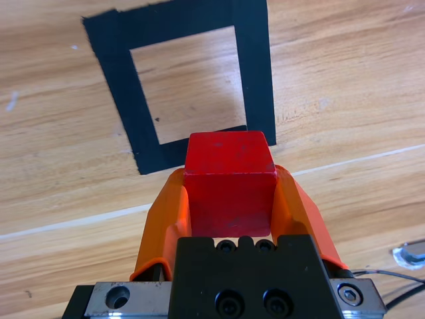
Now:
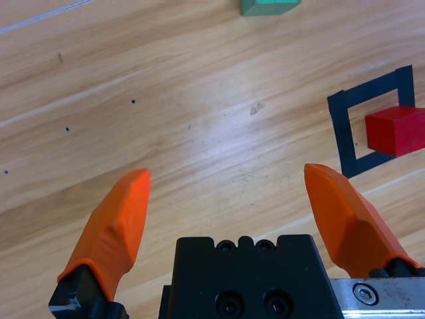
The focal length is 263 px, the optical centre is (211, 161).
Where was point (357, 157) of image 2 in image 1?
[162, 142]
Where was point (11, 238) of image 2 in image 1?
out of view
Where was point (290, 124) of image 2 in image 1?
[12, 62]
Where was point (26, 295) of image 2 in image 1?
out of view
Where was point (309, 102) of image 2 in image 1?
[42, 22]
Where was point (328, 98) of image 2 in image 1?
[84, 21]
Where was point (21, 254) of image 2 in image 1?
out of view
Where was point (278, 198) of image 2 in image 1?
[25, 185]
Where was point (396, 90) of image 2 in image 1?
[230, 29]
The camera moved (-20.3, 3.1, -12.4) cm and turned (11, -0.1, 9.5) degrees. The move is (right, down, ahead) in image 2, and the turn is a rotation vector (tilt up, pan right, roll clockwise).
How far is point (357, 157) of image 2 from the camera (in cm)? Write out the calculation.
Same point in image 1: (162, 142)
Lens distortion: small
Corrected for the turn = (162, 142) rotated by (-11, 0.1, -9.5) degrees = (164, 201)
Shift in x = 164 − 357 = -193 px
Pixels from centre = 164 − 211 = -47 px
Depth = (focal length × move right − pixels from centre × move ahead) ÷ shift = (263 × (-20.3) − (-47) × (-12.4)) ÷ (-193) = (-5338.9 − 582.8) ÷ (-193) = -5921.7 ÷ (-193) = 30.7 cm
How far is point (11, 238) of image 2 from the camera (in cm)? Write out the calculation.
Same point in image 1: out of view, so can't triangulate
Depth by eye ≈ 26.2 cm
